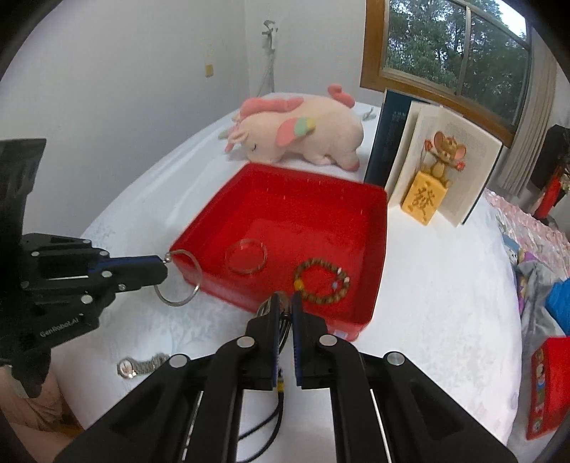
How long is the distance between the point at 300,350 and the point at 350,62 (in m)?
1.890

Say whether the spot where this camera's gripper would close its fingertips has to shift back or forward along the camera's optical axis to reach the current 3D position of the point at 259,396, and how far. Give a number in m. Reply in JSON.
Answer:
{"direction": "forward", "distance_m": 0.071}

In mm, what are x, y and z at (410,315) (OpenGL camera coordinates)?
(172, -99, -250)

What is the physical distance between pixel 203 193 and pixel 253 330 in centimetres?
40.2

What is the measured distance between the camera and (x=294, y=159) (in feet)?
1.648

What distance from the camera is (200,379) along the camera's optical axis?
0.208 ft

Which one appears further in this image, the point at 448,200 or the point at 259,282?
the point at 448,200

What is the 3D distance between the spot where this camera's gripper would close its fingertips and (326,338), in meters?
0.051

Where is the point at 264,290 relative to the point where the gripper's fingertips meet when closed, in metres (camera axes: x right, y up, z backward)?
(-0.027, -0.027, -0.160)

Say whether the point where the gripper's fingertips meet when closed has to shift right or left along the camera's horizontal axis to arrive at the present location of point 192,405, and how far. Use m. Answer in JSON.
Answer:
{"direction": "left", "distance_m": 0.033}

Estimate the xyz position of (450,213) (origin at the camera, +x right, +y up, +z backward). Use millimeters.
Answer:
(346, 61, -358)

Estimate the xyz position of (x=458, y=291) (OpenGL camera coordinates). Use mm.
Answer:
(280, -78, -264)

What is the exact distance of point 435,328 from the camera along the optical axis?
0.233 meters

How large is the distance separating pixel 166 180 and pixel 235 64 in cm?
151.6

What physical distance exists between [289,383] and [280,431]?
6.1cm

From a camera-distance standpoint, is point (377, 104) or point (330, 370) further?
point (377, 104)

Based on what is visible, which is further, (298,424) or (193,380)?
(298,424)

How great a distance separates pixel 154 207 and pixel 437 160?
1.885ft

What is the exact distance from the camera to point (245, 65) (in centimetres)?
139.6

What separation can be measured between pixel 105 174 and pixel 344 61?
1.795 meters

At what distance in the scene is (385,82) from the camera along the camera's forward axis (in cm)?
123.2

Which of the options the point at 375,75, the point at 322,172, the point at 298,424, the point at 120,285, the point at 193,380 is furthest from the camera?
the point at 375,75

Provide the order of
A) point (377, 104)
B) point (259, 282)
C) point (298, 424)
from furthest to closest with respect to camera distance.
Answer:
point (377, 104)
point (259, 282)
point (298, 424)

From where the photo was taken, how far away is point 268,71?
1.395 m

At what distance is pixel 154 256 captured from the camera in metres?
0.145

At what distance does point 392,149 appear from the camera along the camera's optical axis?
333 millimetres

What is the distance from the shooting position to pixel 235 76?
1369mm
